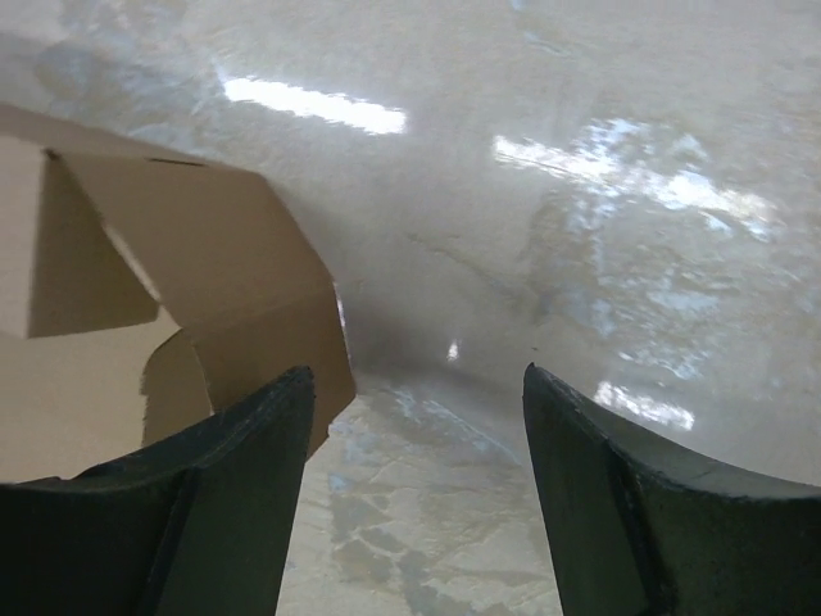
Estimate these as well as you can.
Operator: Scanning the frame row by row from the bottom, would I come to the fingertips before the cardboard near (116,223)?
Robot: yes
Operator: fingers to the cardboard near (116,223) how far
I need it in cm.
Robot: 8.8 cm
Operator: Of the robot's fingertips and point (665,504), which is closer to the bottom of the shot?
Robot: point (665,504)
